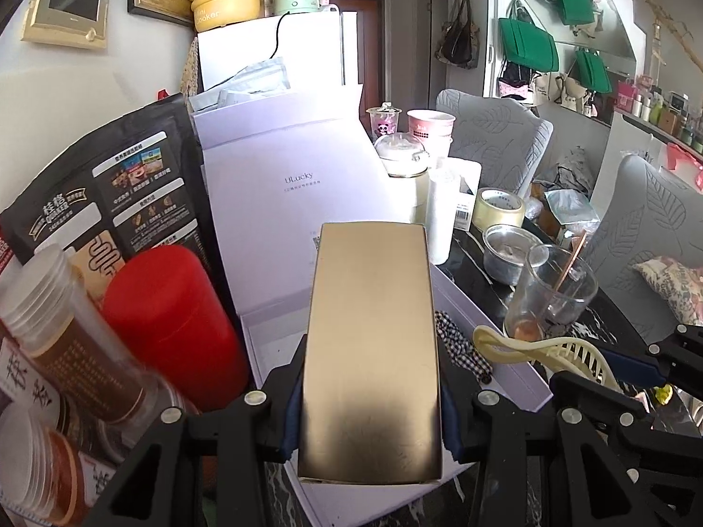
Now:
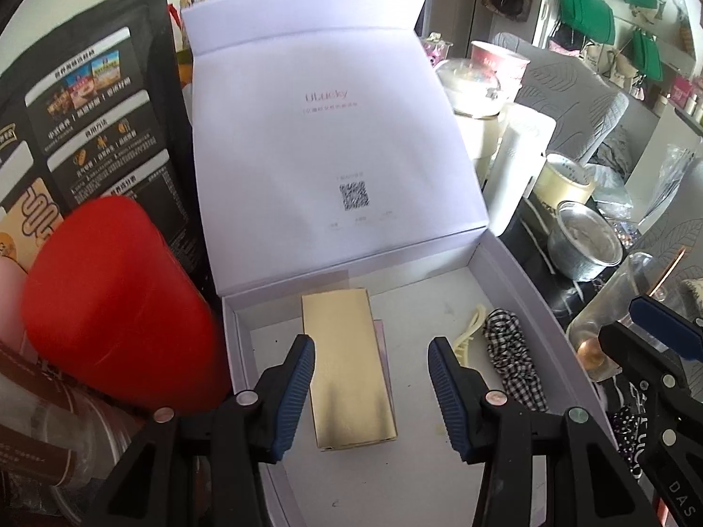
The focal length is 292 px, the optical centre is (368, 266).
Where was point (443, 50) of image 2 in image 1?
[394, 117]
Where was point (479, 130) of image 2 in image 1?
[412, 185]
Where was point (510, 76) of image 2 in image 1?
[440, 135]
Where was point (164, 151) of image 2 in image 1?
[194, 219]
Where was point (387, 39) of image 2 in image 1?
[338, 128]
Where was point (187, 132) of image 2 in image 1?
[207, 206]
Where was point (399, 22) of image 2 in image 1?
[346, 112]
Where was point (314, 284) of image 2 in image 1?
[303, 304]
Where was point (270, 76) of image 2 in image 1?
[260, 165]
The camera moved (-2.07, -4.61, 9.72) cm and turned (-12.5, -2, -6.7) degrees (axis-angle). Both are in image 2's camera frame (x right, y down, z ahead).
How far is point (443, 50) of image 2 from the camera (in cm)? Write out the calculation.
Same point in image 1: (394, 117)
Lens distortion: too large to triangulate
Estimated depth ≈ 49.6 cm
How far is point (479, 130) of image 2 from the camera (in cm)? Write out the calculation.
Same point in image 1: (412, 185)
Lens distortion: too large to triangulate
Estimated depth ≈ 25.0 cm
